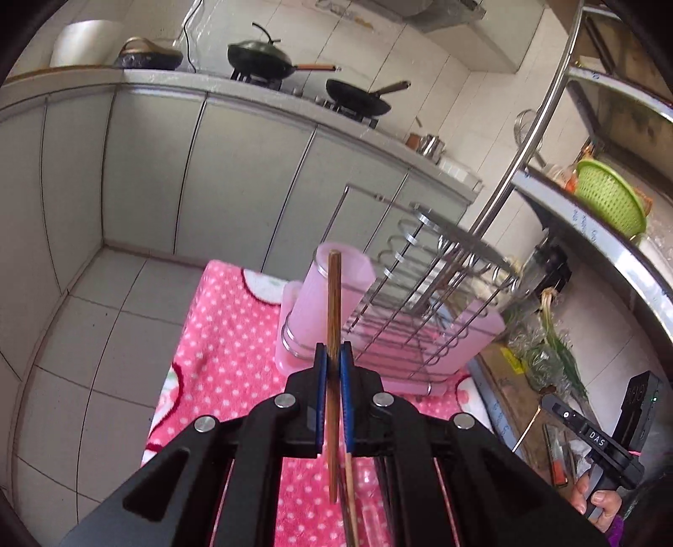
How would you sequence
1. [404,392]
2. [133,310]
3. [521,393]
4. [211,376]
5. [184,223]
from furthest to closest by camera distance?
[184,223]
[133,310]
[521,393]
[404,392]
[211,376]

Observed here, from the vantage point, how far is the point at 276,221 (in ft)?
3.138

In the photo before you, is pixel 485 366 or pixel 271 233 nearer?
pixel 485 366

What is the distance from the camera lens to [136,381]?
1.841ft

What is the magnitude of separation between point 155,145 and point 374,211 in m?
0.884

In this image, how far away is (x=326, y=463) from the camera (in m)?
0.236

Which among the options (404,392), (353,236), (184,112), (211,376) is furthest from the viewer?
(353,236)

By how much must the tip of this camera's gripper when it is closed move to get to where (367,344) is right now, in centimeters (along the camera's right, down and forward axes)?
(4.6, 4.8, 22.2)

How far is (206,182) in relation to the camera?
790 millimetres

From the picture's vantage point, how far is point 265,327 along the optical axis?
0.348m

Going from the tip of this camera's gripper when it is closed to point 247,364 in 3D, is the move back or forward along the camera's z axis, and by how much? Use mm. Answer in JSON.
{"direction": "forward", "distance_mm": 164}

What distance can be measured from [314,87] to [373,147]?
63.6 cm

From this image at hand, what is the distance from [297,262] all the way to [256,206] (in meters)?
0.313

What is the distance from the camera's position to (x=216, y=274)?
36.6 cm

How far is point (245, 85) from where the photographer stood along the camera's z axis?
0.598 m

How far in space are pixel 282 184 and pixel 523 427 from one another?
99.3 centimetres

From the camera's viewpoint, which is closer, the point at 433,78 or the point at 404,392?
the point at 404,392

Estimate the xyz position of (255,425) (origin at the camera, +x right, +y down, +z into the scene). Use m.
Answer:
(-0.023, 0.040, 0.065)

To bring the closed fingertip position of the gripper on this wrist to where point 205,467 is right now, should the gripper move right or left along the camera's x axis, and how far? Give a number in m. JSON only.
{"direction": "left", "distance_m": 0.033}

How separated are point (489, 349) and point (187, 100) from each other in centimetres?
113.6

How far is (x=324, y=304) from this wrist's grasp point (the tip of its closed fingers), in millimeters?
115

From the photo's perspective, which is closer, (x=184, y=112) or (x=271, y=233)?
(x=184, y=112)

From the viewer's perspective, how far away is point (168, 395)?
0.692 feet

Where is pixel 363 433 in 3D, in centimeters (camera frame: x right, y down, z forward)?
(0.9, 4.4, 6.8)

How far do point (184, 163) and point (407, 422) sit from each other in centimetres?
96.7

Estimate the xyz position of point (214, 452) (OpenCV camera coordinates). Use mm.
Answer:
(-33, 47, 56)

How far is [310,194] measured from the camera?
35.90 inches
